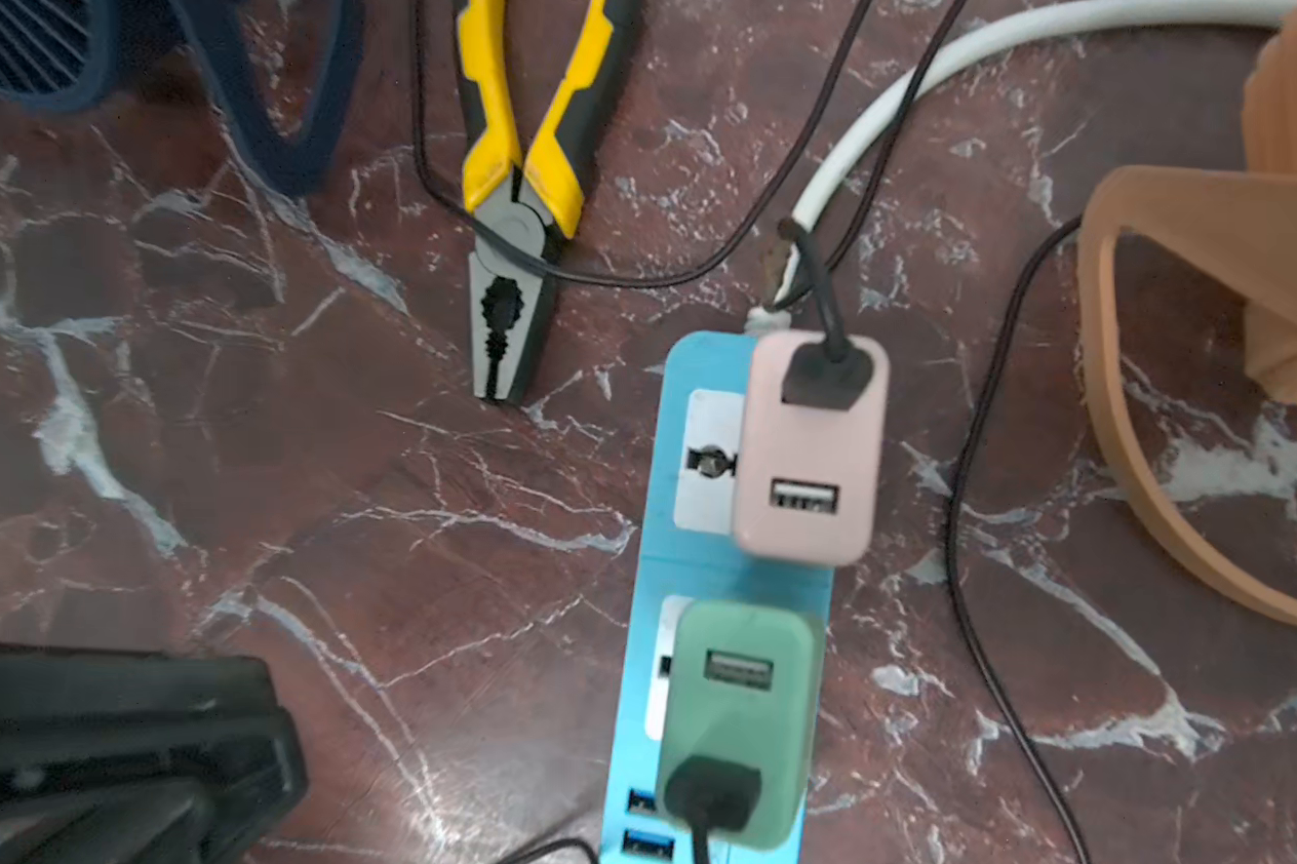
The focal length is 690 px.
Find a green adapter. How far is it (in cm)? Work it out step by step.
Position in the image: (748, 656)
Edges: (666, 714), (812, 734)
Apparent size = sqrt((812 - 666)^2 + (734 - 714)^2) = 147 px
Physical size ≈ 2.6 cm
Distance = focal length * physical size / apparent size = 690 * 2.6 / 147 = 12.2 cm
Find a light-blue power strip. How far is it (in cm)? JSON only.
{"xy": [693, 565], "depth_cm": 17.4}
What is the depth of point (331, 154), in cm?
22.6
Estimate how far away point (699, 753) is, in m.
0.126
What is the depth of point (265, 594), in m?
0.220
